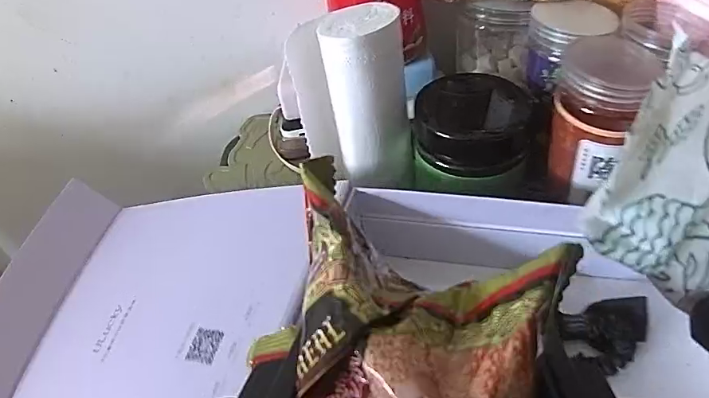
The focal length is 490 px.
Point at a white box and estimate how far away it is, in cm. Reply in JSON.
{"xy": [88, 328], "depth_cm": 28.6}
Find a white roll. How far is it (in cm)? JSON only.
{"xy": [362, 55], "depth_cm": 29.6}
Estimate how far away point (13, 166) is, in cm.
46.1
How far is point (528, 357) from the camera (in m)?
0.090
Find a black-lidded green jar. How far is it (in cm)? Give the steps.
Position in the image: (468, 116)
Opposite edges: (413, 130), (529, 137)
Size in pixels = sqrt((529 - 413)**2 + (137 - 130)**2) = 116 px
Actual size ~ 7.9 cm
Depth = focal length * actual size / size in pixels = 490 * 7.9 / 116 = 33.4 cm
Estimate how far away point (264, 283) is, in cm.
26.5
